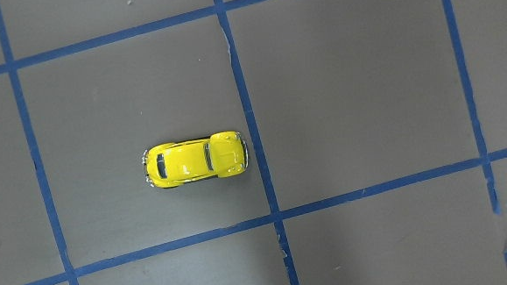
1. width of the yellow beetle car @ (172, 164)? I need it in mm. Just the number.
41
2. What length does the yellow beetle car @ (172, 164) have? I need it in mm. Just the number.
113
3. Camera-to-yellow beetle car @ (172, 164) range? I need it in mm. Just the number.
423
